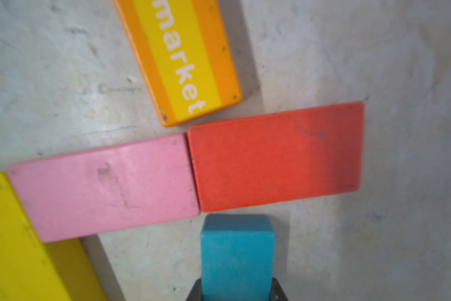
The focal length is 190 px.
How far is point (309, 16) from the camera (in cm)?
6.6
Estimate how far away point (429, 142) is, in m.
0.080
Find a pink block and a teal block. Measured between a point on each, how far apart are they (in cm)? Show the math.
Pink block: pixel (124, 186), depth ~ 6.6 cm
Teal block: pixel (236, 237), depth ~ 7.4 cm
Offset in the image plane ~ 4.4 cm
Depth offset = 7.4 - 6.6 = 0.8 cm
Total distance = sqrt(offset in the image plane**2 + depth offset**2) = sqrt(4.4**2 + 0.8**2) = 4.5 cm
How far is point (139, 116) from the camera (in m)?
0.073
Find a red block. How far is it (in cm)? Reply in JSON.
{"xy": [288, 155], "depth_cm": 6.5}
